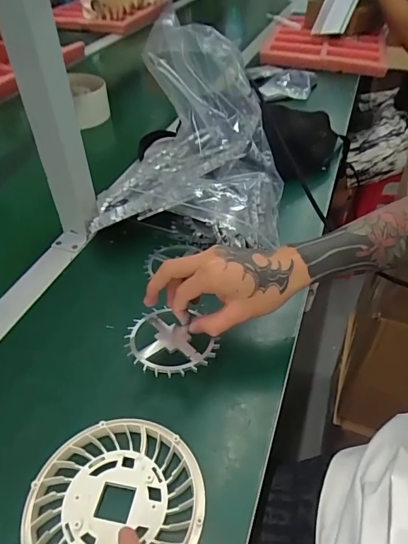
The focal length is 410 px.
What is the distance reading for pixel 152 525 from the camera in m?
0.302

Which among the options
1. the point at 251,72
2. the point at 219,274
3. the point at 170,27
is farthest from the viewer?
the point at 251,72

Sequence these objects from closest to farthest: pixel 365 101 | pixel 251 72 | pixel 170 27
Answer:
pixel 170 27
pixel 251 72
pixel 365 101

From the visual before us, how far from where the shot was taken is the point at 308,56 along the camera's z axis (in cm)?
123.0

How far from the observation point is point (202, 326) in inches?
14.99

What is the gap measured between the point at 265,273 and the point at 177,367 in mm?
114

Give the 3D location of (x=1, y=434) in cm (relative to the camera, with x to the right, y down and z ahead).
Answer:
(-18.2, 14.6, 37.0)

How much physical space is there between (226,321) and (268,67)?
3.168 feet

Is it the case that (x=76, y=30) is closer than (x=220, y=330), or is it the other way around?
(x=220, y=330)

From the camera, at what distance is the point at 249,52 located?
1241 mm

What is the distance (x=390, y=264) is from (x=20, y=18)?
429mm

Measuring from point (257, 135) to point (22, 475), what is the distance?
46.3cm

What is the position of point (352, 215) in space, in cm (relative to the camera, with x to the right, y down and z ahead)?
(56.3, -21.6, 153.7)

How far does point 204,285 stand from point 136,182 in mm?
241

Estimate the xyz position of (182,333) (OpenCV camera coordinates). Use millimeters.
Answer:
(-21, 59, 392)

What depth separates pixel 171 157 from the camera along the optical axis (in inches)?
22.99

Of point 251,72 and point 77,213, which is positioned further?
point 251,72

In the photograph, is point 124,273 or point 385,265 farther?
point 124,273

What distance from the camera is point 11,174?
86.9cm

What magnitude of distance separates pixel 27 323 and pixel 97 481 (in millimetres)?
208

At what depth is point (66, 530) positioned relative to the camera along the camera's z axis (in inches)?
11.83

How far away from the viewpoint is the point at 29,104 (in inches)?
17.75

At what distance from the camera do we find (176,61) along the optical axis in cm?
51.6
